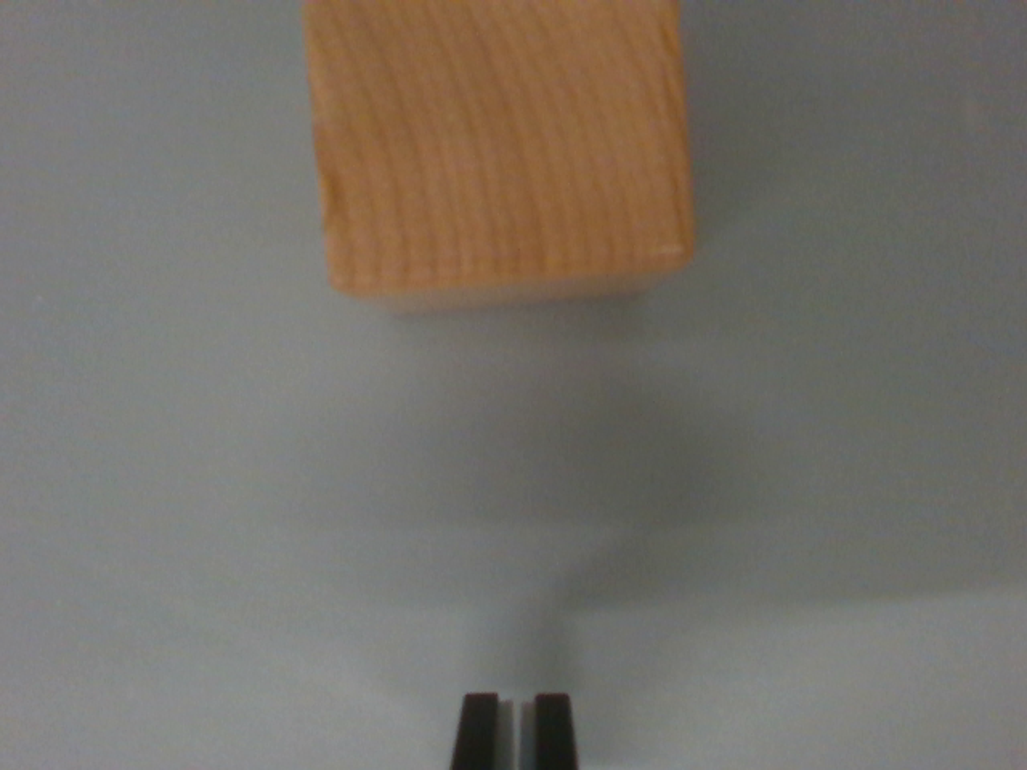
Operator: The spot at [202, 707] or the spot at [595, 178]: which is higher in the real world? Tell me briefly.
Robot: The one that's higher is the spot at [595, 178].
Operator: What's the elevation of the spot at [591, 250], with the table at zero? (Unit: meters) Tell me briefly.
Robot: The spot at [591, 250] is 0.04 metres above the table.
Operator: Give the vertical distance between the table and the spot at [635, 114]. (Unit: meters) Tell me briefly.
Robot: Relative to the table, the height of the spot at [635, 114] is 0.04 metres.
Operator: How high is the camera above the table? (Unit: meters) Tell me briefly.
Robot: The lens's height over the table is 0.16 metres.
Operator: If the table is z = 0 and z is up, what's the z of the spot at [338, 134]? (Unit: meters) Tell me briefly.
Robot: Measured up from the table, the spot at [338, 134] is at 0.04 metres.
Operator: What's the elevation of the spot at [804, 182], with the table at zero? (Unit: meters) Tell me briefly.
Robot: The spot at [804, 182] is 0.00 metres above the table.
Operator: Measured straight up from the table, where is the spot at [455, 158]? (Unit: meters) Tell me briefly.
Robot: The spot at [455, 158] is 0.04 metres above the table.
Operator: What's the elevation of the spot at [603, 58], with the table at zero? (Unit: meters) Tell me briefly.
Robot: Relative to the table, the height of the spot at [603, 58] is 0.04 metres.
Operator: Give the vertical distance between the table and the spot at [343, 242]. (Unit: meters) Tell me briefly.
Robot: Measured up from the table, the spot at [343, 242] is at 0.04 metres.
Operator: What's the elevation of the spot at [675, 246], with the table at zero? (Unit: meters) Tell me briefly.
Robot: Relative to the table, the height of the spot at [675, 246] is 0.04 metres.
